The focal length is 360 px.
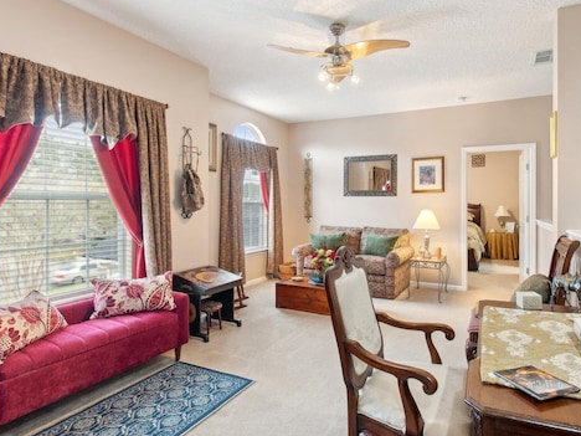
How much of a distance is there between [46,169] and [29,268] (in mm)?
736

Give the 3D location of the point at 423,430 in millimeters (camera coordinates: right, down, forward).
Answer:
(506, 797, 1329)

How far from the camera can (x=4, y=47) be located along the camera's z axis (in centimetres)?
251

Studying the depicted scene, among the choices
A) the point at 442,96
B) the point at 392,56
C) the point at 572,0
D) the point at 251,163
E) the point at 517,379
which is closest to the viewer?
the point at 517,379

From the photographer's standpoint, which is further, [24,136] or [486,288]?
[486,288]

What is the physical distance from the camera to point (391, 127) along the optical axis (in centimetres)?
560

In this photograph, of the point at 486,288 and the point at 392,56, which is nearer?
the point at 392,56

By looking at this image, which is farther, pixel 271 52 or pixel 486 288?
pixel 486 288

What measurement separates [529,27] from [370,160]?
3235 mm

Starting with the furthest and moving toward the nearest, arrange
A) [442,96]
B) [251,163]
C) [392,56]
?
[251,163] → [442,96] → [392,56]

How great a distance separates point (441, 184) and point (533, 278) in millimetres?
3057

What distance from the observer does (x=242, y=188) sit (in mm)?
5417

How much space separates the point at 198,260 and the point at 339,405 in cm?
225

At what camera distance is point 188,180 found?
3.74 m

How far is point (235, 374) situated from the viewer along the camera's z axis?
2.84 metres

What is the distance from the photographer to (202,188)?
4053mm

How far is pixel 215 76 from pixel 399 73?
6.92 feet

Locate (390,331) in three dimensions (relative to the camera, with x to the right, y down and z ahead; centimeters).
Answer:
(104, 117, 366)

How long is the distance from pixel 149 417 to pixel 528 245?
4823 millimetres

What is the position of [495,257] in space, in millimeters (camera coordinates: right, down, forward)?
(4485, 866, 7406)

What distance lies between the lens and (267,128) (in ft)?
19.9

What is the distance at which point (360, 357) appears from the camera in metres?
1.44

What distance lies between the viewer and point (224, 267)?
5.03m
